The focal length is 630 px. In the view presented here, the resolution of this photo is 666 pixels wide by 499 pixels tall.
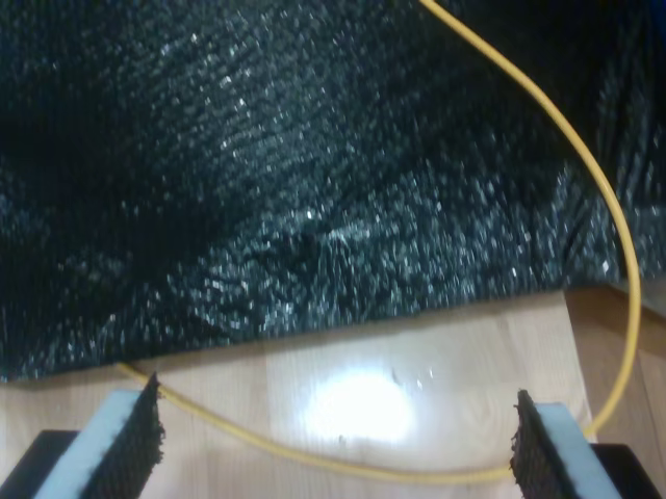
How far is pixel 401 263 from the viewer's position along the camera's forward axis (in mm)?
385

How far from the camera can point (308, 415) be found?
1.427 feet

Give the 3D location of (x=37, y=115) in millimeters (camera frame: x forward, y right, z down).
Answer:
(402, -190, -83)

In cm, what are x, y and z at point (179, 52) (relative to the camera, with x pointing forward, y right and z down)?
(41.7, -10.5, -12.7)

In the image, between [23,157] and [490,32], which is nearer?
[23,157]

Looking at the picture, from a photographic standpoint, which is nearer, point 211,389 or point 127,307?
point 127,307

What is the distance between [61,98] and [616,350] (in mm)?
412

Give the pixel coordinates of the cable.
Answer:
(614, 207)

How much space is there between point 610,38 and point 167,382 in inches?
14.90

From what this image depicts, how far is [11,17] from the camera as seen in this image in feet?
1.371

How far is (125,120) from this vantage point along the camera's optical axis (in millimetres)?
403

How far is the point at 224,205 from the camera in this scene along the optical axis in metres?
0.392

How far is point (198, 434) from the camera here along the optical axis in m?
0.429

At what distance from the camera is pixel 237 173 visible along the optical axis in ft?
1.304

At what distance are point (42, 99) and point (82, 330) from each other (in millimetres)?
151

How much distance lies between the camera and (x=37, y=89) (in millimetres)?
406

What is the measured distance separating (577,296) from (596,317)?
20 millimetres
